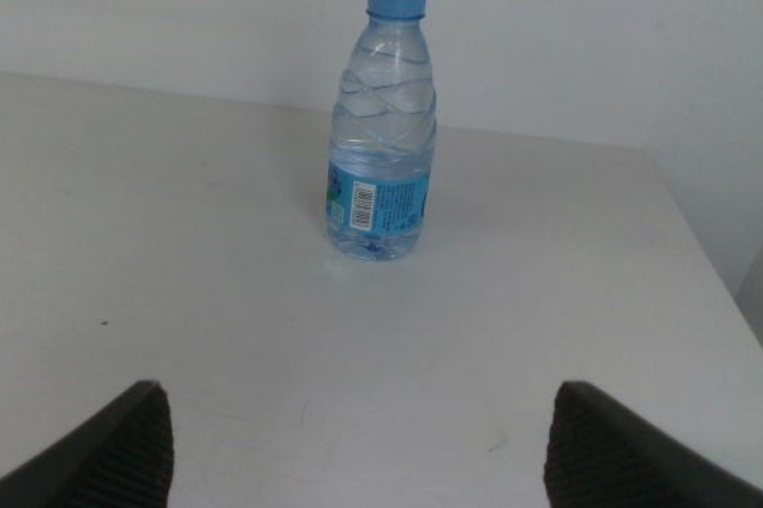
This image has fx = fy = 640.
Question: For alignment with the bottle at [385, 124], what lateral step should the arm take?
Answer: right by 2.4 cm

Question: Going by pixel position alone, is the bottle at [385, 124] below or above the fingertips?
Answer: above

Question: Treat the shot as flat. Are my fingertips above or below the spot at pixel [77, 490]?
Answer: above

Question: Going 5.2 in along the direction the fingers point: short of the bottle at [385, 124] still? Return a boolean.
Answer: true

